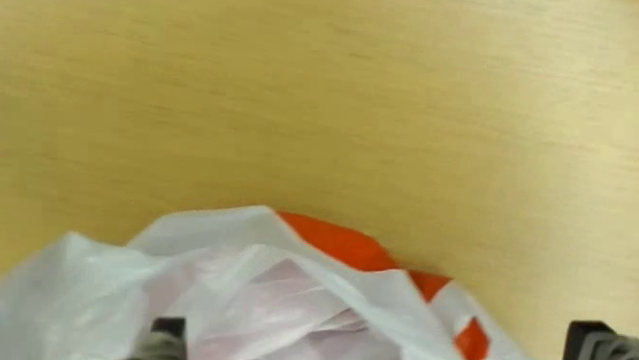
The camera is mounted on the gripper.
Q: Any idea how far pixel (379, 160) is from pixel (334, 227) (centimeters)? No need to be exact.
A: 5 cm
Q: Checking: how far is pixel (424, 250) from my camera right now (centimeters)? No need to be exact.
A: 39 cm
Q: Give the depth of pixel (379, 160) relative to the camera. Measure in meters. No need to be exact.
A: 0.38 m
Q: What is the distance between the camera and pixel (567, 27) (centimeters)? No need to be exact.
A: 38 cm
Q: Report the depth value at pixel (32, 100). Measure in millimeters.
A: 374 mm
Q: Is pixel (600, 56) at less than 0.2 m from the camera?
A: No
